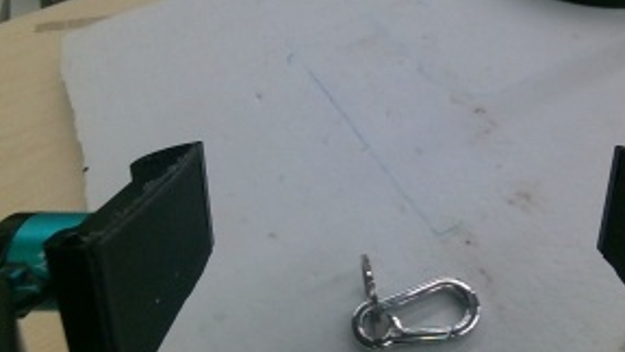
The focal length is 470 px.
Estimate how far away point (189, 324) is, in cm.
18.7
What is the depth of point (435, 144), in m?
0.234
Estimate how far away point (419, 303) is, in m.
0.185
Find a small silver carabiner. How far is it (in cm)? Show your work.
Position in the image: (385, 333)
Edge pixels: (366, 301), (477, 320)
Span in the image = √((477 − 366)² + (320 − 301)²) = 113 px
True span ≈ 4.3 cm
Distance = focal length × true span / span in the image = 470 × 4.3 / 113 = 17.9 cm
